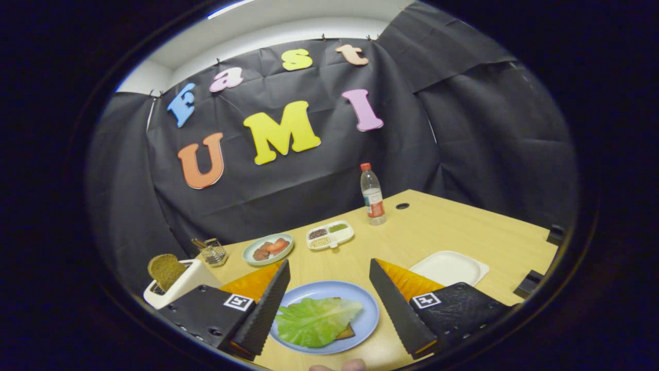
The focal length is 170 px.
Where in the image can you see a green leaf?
(315, 320)

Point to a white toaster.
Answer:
(186, 283)

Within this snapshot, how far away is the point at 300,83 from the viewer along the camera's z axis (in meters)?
0.76

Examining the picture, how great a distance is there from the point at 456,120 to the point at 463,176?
0.39 meters

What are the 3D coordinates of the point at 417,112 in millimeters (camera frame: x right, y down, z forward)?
(535, -556, 857)

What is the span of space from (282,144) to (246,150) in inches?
7.67

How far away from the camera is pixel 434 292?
0.208ft

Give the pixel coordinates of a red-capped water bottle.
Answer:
[373,195]

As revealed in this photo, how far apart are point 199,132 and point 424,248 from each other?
1163 mm

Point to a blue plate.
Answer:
(367,321)

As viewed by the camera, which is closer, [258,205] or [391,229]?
[391,229]

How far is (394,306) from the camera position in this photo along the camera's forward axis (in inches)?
2.93

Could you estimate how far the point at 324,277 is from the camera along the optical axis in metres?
0.33

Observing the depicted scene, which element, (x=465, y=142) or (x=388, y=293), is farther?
(x=465, y=142)

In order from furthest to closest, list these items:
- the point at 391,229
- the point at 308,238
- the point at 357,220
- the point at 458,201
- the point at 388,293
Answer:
the point at 458,201
the point at 357,220
the point at 308,238
the point at 391,229
the point at 388,293

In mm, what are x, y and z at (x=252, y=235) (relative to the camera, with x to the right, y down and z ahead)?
(-437, 288, 776)

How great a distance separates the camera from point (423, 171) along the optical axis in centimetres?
93.3

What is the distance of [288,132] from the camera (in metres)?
0.79

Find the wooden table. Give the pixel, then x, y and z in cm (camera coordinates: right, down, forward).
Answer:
[437,226], at (30.2, 13.0, 40.2)

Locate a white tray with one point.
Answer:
[449,268]

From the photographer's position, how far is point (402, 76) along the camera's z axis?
0.80 meters

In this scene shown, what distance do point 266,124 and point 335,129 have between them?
36.7 cm

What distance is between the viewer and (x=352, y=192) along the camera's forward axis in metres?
0.89
